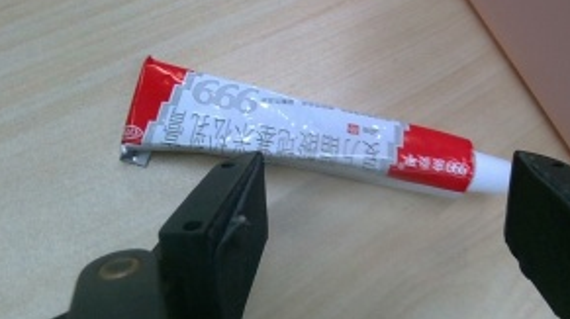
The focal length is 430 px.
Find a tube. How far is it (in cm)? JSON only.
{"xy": [198, 110], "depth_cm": 13.1}
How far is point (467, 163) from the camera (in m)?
0.145
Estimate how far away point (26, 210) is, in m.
0.120
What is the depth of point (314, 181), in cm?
14.8
